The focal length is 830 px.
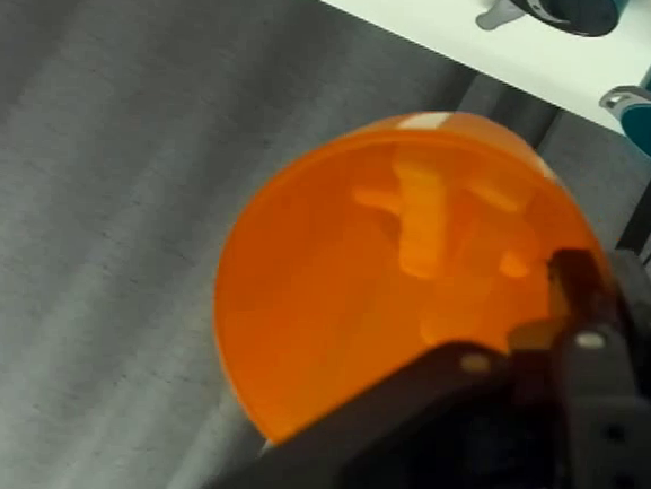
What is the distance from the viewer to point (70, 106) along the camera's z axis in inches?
61.01

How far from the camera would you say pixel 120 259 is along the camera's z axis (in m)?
1.442

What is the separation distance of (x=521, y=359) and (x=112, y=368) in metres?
1.333

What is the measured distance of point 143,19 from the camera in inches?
60.93

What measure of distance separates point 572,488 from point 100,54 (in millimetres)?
1575

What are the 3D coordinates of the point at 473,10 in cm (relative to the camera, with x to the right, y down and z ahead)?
(13.7, -21.8, 75.2)

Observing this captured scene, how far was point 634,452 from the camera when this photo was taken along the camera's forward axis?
9.2 centimetres

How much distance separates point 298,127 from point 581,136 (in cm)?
49.2

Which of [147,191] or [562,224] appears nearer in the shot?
[562,224]

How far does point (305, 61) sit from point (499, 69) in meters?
0.615

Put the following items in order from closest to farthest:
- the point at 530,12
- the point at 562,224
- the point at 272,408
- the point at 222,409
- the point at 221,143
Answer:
the point at 562,224
the point at 272,408
the point at 530,12
the point at 222,409
the point at 221,143

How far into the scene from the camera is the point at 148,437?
4.438ft

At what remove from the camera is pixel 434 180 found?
18.9 cm

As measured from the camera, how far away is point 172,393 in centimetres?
135.5

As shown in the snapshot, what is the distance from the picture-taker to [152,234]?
1432 mm

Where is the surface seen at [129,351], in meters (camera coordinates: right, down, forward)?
(-0.308, 0.170, 1.396)

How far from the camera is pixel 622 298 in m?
0.140

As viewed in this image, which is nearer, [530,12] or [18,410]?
[530,12]

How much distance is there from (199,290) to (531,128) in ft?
1.947

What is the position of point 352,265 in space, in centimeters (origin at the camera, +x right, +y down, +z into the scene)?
(0.7, 0.5, 19.9)

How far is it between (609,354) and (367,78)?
49.91 inches

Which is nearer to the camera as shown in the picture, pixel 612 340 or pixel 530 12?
pixel 612 340

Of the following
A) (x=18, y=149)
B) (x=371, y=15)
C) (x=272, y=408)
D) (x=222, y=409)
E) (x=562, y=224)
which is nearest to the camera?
(x=562, y=224)
